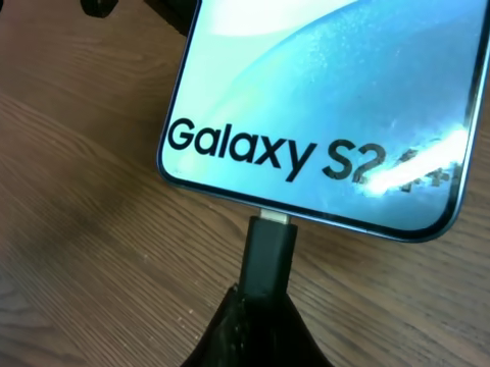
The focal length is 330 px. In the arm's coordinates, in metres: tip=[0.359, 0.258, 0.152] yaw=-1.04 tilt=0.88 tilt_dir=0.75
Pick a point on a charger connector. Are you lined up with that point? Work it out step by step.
Charger connector: pixel (271, 250)
Going straight down, the gripper lands at: (320, 321)
Gap right in the image ≈ 0.005 m (measured parallel to the ground, though from here the point appears left of the landing spot)
Gap up in the image ≈ 0.011 m
Image right, in the arm's axes = (cos(yaw), sin(yaw)) = (cos(-1.04), sin(-1.04)) = (0.506, -0.862)
Image up, in the arm's axes = (-sin(yaw), cos(yaw)) = (0.862, 0.506)
Move = gap right · image right + gap up · image up = 0.005 · (0.506, -0.862) + 0.011 · (0.862, 0.506) = (0.012, 0.001) m
New position = tip + move = (0.359, 0.258) + (0.012, 0.001) = (0.371, 0.259) m
Distance to move = √(0.012² + 0.001²) = 0.012 m
Lined up (within 0.02 m)? 0.012 < 0.02, so yes
